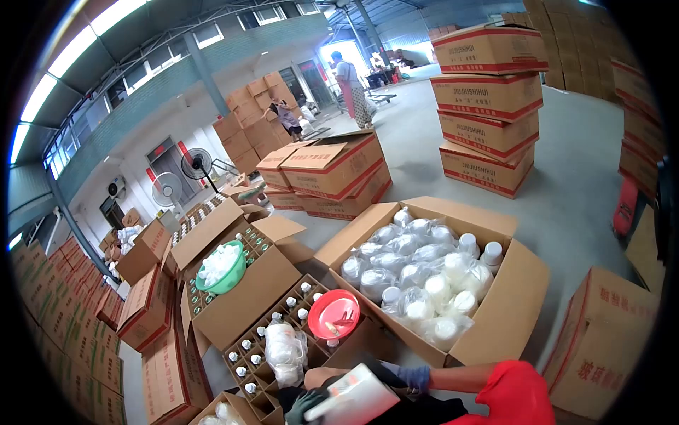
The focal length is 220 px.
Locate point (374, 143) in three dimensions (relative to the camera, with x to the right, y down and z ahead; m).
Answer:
(0.261, -0.518, 1.601)

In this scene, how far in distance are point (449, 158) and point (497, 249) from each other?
3.420 ft

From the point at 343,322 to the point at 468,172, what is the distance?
4.556 ft

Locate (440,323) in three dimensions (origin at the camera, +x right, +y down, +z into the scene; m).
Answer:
(0.320, 0.358, 0.576)

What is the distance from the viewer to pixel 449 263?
0.76m

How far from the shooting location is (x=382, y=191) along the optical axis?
1.81 metres

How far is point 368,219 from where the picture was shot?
1241mm

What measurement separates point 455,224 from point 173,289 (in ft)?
7.43

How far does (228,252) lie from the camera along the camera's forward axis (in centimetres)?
105.6

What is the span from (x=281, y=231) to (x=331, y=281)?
446mm

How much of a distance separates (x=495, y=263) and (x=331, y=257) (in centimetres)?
79.2

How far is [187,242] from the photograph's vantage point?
1.38m

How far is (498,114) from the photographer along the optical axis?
3.006 feet

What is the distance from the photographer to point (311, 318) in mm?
857

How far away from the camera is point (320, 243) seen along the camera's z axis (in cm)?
156.0

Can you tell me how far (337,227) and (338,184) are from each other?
0.39m

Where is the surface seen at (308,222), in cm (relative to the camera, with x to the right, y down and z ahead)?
(-28.0, 9.5, 189.3)

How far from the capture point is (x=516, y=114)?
83.0 centimetres
